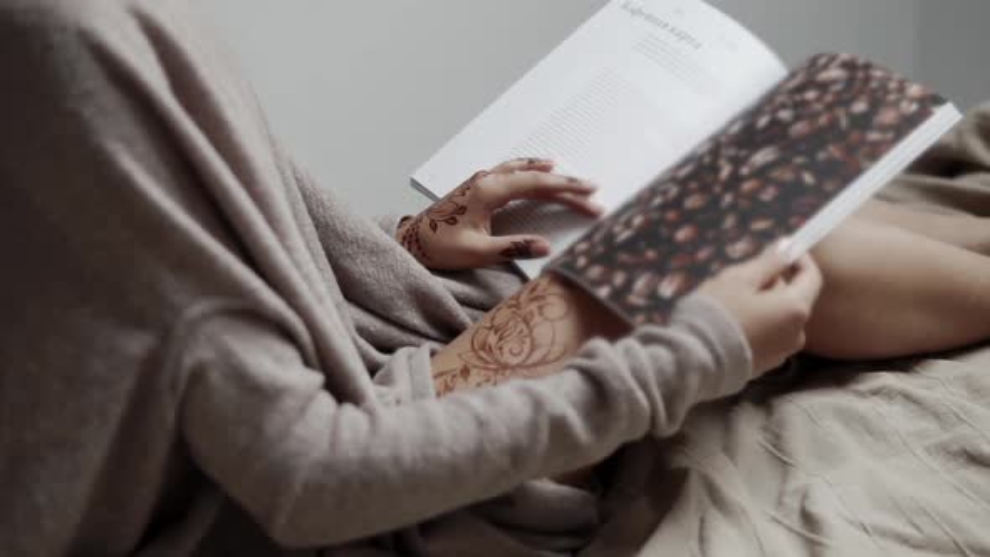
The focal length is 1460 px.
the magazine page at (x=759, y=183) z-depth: 88cm
